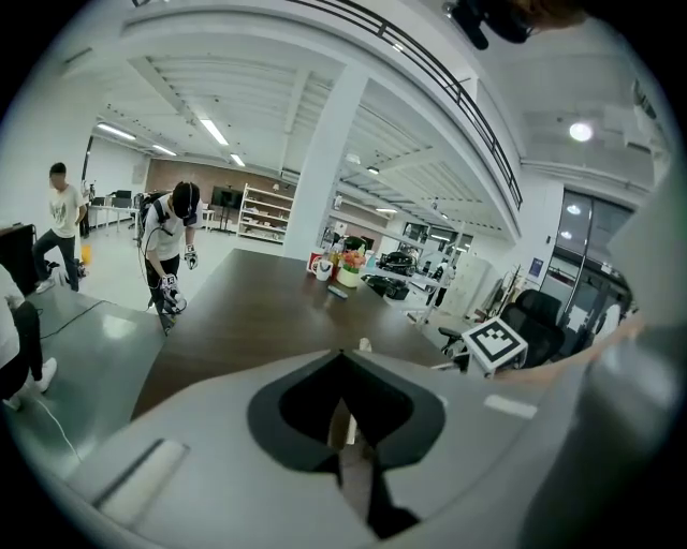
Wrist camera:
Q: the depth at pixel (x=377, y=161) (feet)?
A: 8.9 feet
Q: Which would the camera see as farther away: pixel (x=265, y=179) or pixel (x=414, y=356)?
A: pixel (x=265, y=179)
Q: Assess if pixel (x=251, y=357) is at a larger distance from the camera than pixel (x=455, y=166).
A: no
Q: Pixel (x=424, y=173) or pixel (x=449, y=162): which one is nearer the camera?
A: pixel (x=449, y=162)
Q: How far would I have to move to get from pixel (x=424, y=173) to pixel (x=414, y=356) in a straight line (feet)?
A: 10.6 feet
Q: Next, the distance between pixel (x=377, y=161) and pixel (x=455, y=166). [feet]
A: 5.2 feet
